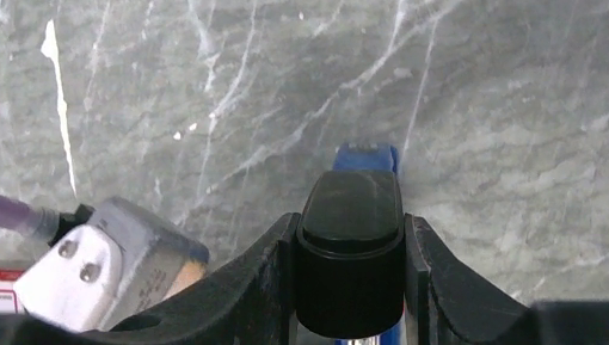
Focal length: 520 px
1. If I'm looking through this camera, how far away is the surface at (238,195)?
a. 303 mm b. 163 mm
a. 303 mm
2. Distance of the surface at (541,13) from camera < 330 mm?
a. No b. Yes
b. Yes
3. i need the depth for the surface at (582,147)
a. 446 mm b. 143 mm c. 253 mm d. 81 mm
c. 253 mm
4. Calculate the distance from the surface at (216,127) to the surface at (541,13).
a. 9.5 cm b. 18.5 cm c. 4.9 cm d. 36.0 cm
b. 18.5 cm
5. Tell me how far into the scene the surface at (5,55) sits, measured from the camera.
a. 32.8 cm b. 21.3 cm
a. 32.8 cm
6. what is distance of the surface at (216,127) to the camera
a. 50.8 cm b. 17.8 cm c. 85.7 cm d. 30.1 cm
d. 30.1 cm
